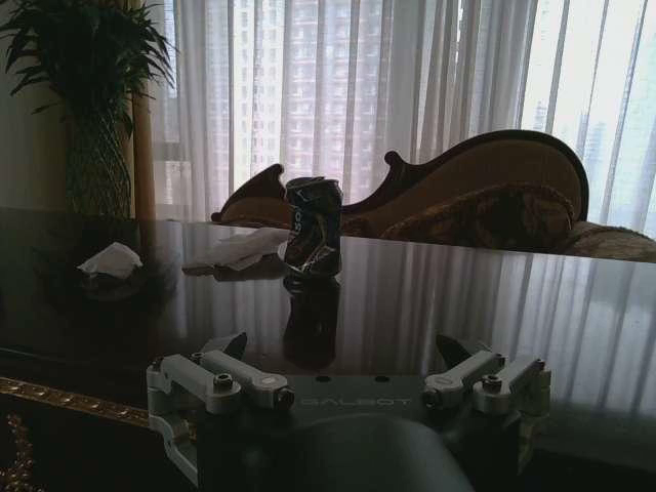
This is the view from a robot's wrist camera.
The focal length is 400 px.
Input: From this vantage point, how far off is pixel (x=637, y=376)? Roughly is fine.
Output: 0.26 m.
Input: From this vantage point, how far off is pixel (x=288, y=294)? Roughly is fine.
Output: 0.37 m.
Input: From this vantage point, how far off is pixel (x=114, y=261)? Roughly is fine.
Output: 0.39 m.
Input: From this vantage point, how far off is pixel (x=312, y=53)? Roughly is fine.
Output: 2.36 m.
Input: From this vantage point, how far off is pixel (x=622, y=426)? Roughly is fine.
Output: 0.21 m.
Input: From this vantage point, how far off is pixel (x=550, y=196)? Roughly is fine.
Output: 1.43 m.
